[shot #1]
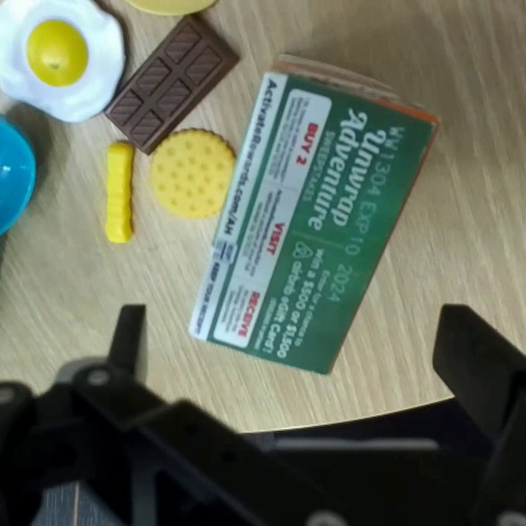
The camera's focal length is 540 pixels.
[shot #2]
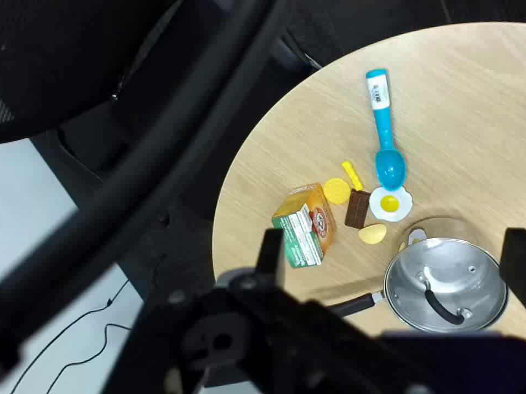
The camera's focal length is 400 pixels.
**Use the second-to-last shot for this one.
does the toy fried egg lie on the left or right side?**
left

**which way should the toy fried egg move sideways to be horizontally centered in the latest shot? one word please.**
left

